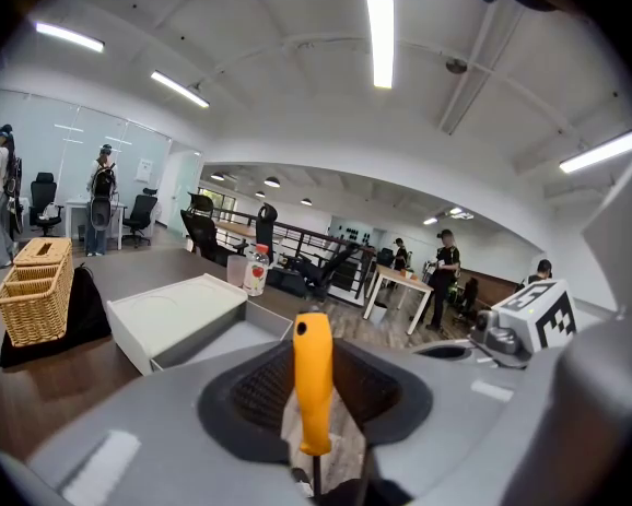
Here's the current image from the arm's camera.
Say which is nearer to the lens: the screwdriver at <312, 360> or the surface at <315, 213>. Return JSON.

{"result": "screwdriver at <312, 360>"}

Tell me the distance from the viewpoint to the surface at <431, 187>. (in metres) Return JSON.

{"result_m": 2.21}

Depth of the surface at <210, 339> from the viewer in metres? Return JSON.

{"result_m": 0.25}

